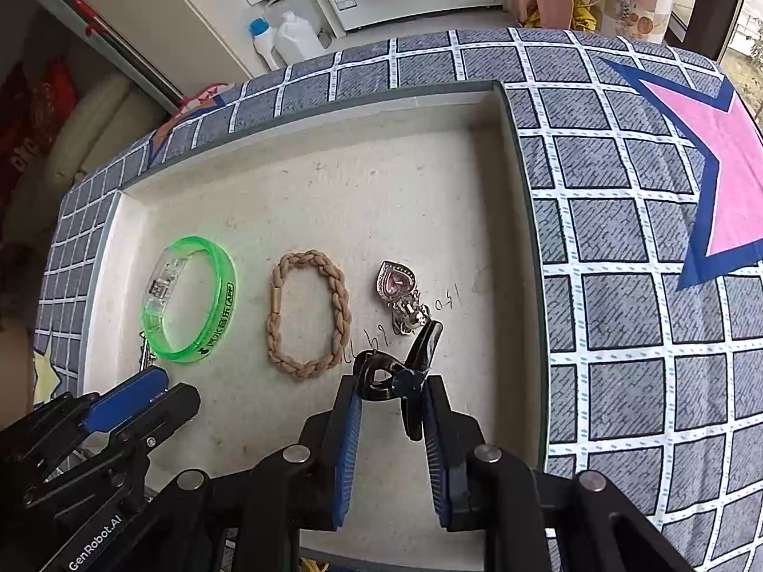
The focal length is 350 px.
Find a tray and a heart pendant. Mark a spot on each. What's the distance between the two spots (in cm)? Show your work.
Tray: at (307, 137), depth ≈ 18.3 cm
Heart pendant: at (395, 280), depth ≈ 15.5 cm
Difference in the image plane ≈ 9.8 cm
Depth difference = 18.3 - 15.5 = 2.8 cm
Distance = sqrt(difference in the image plane^2 + depth difference^2) = sqrt(9.8^2 + 2.8^2) = 10.2 cm
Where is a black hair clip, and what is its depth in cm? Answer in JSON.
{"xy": [403, 371], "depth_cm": 11.7}
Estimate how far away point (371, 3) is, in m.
0.89
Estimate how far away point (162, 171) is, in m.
0.20
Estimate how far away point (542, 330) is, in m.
0.11
